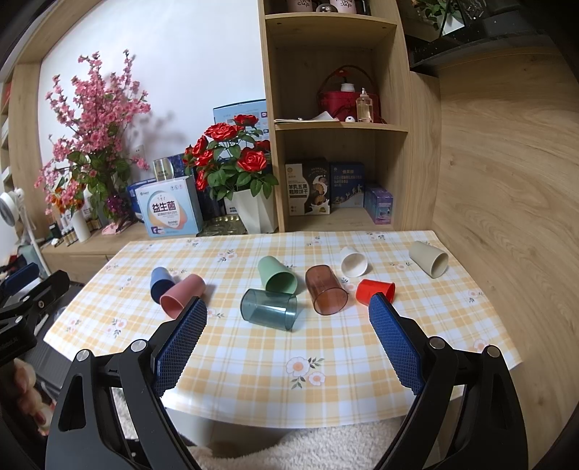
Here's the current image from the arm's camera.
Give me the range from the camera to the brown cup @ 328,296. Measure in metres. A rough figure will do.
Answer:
0.41m
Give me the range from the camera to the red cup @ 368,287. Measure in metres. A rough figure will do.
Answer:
0.41m
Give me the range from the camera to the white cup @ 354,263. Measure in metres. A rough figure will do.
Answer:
0.52m
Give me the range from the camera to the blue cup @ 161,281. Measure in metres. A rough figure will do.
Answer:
0.47m
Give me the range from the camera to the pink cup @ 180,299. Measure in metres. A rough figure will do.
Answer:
0.40m
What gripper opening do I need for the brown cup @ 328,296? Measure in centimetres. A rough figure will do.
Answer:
6cm
